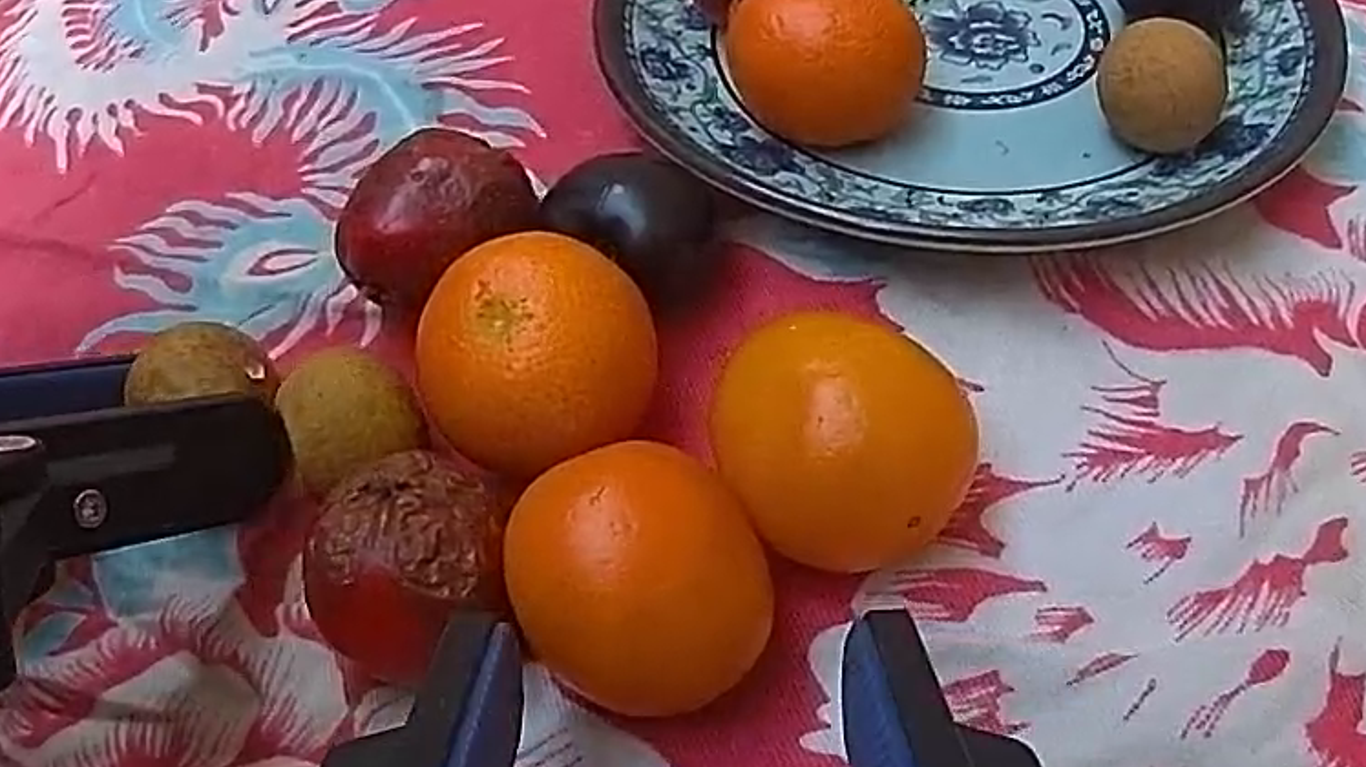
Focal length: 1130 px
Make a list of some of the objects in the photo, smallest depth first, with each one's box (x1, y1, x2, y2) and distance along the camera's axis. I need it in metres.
- orange fruit: [504, 440, 774, 720], 0.124 m
- orange fruit: [709, 310, 979, 573], 0.132 m
- dark red fruit: [303, 451, 504, 687], 0.132 m
- orange fruit: [416, 232, 657, 478], 0.145 m
- dark red fruit: [541, 152, 721, 307], 0.169 m
- dark red fruit: [334, 128, 537, 310], 0.171 m

